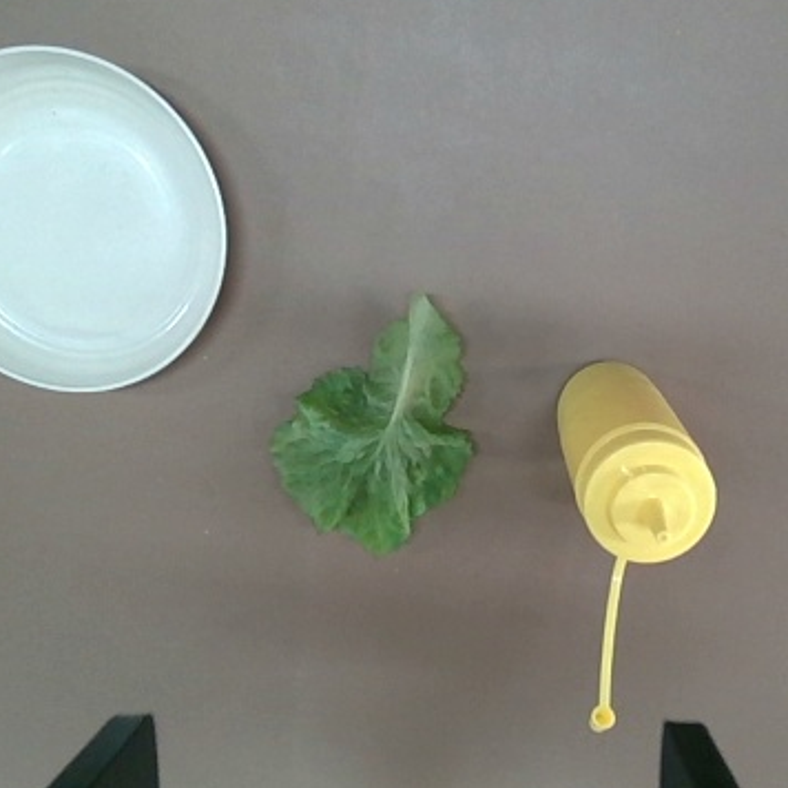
Which way should the camera turn, right or left, for the mustard bottle @ (643, 483) to still be visible after whatever is at the centre of the current view has left the frame?
A. left
B. right
-> B
If arms enter from the left and right edges of the photo and the nearer arm always does the grasp, should the right arm take the mustard bottle @ (643, 483)?
A. no
B. yes
-> B
In a left-right flipped copy of this image, is the gripper to the right or left of the leaf?
A. right
B. left
-> B
